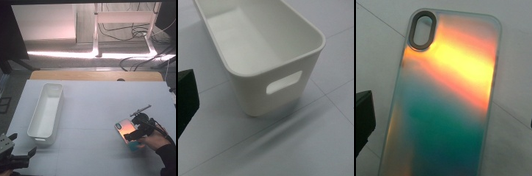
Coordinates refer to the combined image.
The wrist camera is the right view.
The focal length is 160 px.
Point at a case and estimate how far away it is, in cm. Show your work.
Location: (447, 110)
Edge pixels: (394, 89), (489, 104)
Size in the image = √((489 − 394)² + (104 − 89)²) = 96 px
Physical size ≈ 7.7 cm
Depth = focal length × physical size ÷ size in the image = 160 × 7.7 ÷ 96 = 12.8 cm
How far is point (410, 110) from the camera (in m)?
0.129
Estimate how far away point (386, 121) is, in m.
0.132
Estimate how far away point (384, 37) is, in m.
0.139
